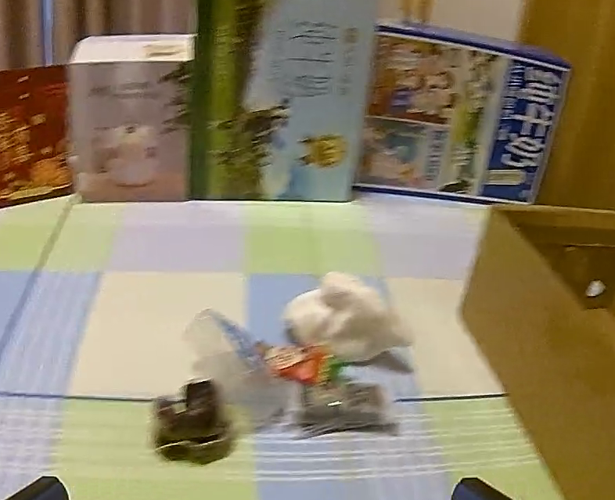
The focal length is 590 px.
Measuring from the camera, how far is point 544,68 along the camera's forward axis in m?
0.67

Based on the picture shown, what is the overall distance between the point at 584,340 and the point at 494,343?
0.413ft

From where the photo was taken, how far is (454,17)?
3.020 ft

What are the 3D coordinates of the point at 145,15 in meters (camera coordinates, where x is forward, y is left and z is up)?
(1.261, 0.363, 0.560)

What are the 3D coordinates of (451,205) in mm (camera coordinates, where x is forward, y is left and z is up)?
(759, -190, 62)

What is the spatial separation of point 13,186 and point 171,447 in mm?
397

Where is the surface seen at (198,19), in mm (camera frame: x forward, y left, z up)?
(552, 105, 234)

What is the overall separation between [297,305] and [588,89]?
2.047 feet

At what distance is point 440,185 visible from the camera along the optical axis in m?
0.76

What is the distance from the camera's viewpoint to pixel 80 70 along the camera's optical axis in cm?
55.6

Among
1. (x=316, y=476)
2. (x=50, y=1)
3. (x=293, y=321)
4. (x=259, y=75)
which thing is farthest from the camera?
(x=50, y=1)

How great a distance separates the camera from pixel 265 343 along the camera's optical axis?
0.47 meters

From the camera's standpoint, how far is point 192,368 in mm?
450

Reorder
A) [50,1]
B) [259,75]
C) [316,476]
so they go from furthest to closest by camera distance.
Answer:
[50,1] → [259,75] → [316,476]

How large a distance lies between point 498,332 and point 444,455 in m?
0.13

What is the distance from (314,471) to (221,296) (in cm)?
20.5

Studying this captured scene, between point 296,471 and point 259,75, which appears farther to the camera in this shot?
point 259,75

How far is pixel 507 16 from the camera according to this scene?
0.77m

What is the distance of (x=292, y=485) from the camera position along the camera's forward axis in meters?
0.37

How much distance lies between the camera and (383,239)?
0.66 m

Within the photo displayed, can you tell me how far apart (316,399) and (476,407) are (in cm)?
14.0

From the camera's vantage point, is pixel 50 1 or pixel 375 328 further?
pixel 50 1
